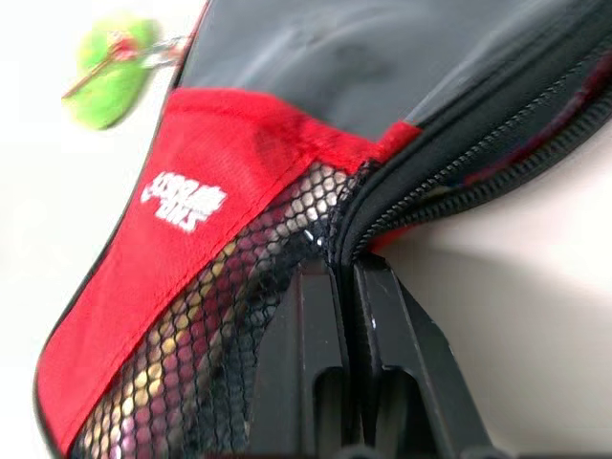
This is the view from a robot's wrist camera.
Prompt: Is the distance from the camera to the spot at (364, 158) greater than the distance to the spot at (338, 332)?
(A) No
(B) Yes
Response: B

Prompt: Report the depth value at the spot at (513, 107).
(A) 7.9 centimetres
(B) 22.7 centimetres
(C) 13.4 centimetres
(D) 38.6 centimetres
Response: A

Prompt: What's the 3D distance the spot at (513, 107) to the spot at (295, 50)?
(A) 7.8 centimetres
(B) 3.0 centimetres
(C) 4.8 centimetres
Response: A

